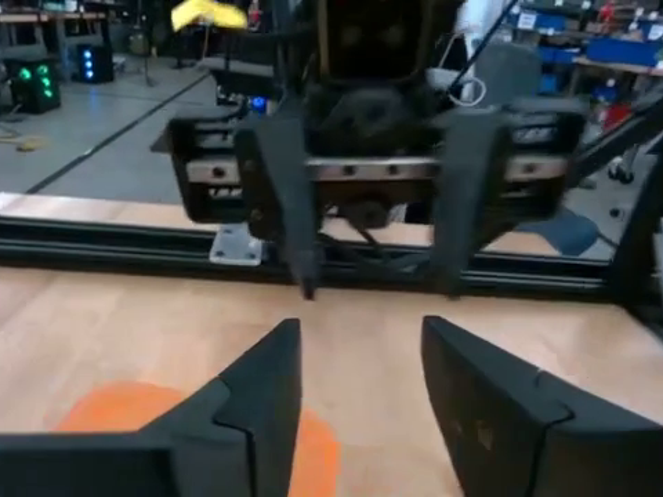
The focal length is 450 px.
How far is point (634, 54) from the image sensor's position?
3.56m

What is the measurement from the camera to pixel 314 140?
205mm

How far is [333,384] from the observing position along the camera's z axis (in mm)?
337

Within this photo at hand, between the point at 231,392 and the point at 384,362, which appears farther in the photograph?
the point at 384,362

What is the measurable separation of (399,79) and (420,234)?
39.1cm

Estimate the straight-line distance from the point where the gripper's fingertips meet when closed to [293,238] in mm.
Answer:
55

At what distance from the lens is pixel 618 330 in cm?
44.9

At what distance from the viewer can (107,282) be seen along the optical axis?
16.47 inches

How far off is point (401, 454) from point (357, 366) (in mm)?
83

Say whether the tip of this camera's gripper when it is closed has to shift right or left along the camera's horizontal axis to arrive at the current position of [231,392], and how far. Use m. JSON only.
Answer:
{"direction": "left", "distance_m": 0.022}

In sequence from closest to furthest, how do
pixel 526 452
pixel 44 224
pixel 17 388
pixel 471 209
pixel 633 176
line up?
pixel 526 452 < pixel 471 209 < pixel 17 388 < pixel 44 224 < pixel 633 176

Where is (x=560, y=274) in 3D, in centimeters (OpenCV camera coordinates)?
(26.0, 2.9, 51.5)

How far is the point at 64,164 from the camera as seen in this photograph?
301.8 cm

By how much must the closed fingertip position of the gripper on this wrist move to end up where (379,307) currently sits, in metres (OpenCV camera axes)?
(0.039, 0.037, 0.329)

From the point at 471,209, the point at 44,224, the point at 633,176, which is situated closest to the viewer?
the point at 471,209

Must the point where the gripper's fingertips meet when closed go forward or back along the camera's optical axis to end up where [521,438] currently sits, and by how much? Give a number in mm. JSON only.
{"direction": "back", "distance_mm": 46}

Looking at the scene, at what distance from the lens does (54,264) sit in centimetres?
42.4

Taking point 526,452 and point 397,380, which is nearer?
point 526,452

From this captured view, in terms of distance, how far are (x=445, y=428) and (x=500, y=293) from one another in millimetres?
417

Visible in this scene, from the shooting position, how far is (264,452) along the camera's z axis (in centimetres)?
6.5

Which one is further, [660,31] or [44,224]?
[660,31]

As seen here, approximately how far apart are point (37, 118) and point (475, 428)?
4.85m

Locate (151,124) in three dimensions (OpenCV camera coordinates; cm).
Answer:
(-168.7, -115.4, 411.4)

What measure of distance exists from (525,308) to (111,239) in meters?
0.44

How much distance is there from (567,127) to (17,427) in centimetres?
34.6

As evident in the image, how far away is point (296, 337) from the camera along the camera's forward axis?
9.3 cm

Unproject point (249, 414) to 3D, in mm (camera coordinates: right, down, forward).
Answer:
(-11, 23, 61)
